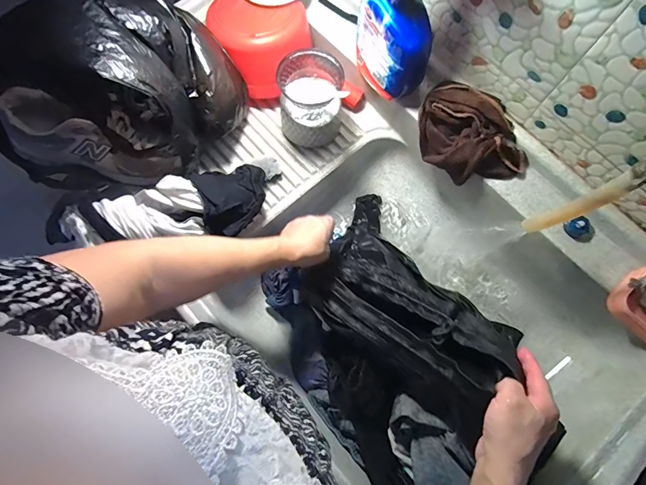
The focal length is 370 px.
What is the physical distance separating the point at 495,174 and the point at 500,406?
1.132ft

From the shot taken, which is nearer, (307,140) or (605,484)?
(605,484)

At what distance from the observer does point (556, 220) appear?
45.6 centimetres

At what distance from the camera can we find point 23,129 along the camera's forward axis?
0.534m

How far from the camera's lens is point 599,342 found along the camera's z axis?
0.599 m

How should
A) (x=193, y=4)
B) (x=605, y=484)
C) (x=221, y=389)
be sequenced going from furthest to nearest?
(x=193, y=4) > (x=605, y=484) > (x=221, y=389)

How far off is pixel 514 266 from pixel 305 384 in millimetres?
440

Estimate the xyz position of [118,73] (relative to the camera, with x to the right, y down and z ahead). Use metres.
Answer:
(-0.237, -0.197, 0.436)

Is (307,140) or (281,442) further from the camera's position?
(307,140)

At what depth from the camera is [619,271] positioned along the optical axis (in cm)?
51.9

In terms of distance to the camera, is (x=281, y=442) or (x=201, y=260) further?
(x=201, y=260)

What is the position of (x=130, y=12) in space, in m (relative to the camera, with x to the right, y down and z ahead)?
(-0.236, -0.283, 0.458)

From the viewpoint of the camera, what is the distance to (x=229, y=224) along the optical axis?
1.792 feet

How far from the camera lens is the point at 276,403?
11.27 inches

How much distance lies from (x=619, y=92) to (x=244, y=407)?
0.497 m

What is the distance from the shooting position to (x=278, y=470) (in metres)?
0.235

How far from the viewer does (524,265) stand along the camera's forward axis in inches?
26.42

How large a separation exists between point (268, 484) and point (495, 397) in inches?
10.20

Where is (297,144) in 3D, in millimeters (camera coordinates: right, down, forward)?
(-45, -173, 654)

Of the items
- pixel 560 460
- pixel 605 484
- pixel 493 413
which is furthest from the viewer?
pixel 560 460

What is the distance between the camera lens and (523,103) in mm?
519

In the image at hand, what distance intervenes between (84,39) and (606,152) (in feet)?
2.156
